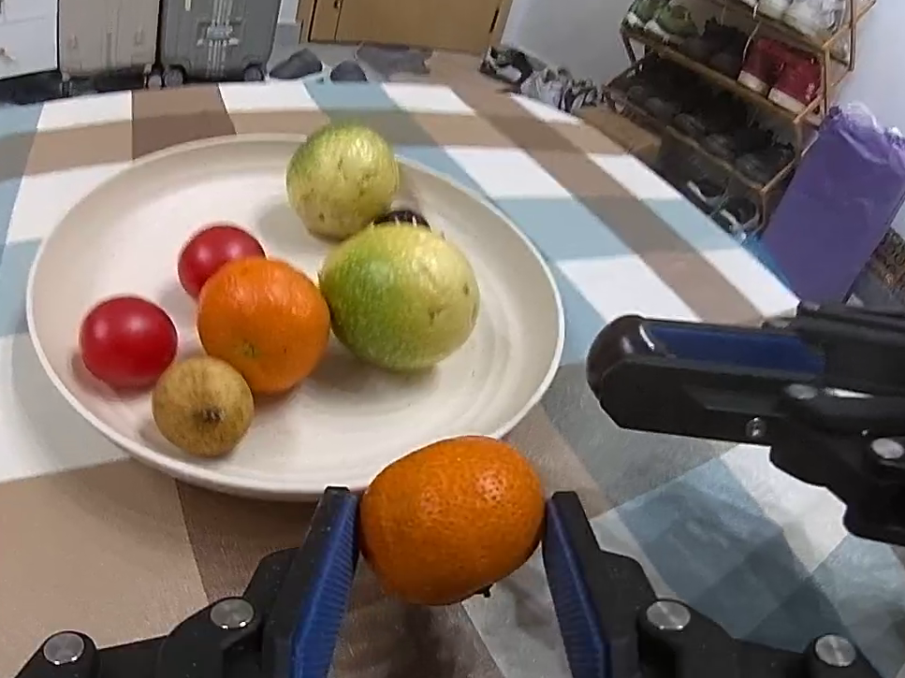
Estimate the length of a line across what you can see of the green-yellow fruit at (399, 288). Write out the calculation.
Physical size ≈ 5.6 cm
Edge pixels: (379, 225), (424, 368)
Size in pixels = √((424 − 379)² + (368 − 225)²) = 150 px
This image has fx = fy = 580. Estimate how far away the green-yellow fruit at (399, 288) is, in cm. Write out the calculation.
Depth = focal length × physical size / size in pixels = 580 × 5.6 / 150 = 21.7 cm
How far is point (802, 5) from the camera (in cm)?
120.0
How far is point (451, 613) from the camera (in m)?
0.171
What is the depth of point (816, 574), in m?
0.216
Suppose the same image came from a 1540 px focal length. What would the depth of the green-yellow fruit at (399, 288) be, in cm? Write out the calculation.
Depth = focal length × physical size / size in pixels = 1540 × 5.6 / 150 = 57.5 cm
